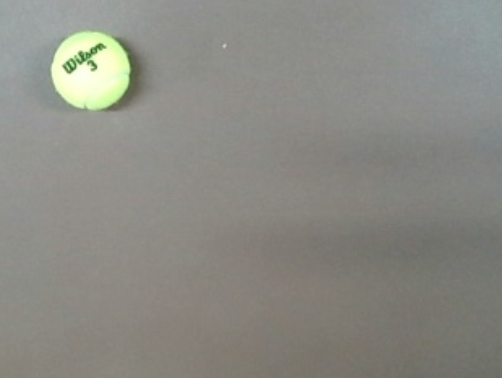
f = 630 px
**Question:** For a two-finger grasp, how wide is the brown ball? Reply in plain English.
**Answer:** I can't find the brown ball in this picture.

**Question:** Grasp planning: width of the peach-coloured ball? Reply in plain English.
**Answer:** This photo doesn't show any peach-coloured ball.

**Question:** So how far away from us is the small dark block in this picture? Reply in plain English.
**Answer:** There isn't a small dark block in this view.

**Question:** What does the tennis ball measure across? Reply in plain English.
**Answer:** About 7.2 cm.

